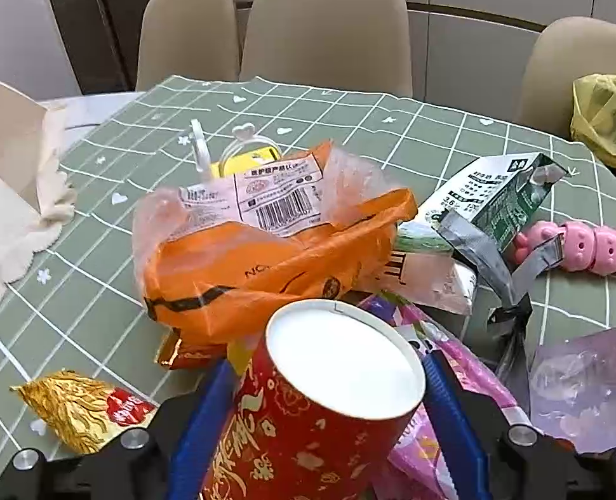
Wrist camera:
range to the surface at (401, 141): 34.7 cm
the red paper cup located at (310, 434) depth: 9.1 cm
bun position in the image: not in frame
